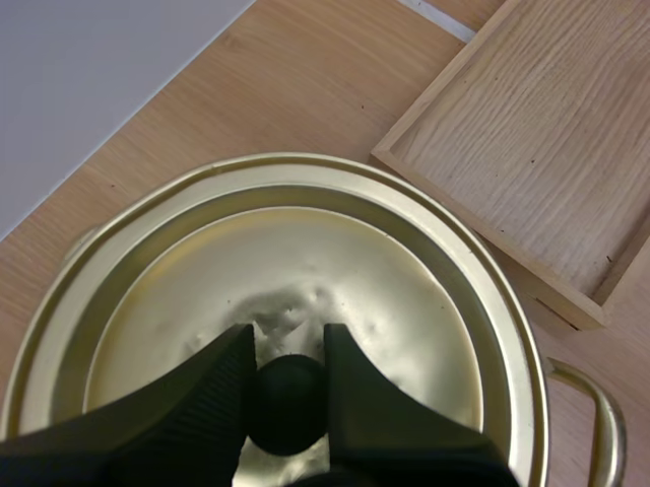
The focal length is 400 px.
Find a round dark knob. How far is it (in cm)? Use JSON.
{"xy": [286, 407], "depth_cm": 10.8}
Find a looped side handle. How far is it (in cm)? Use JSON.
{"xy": [599, 407], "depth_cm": 13.6}
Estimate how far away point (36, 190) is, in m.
0.249
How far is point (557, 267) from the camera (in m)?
0.230
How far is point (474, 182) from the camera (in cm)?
24.4
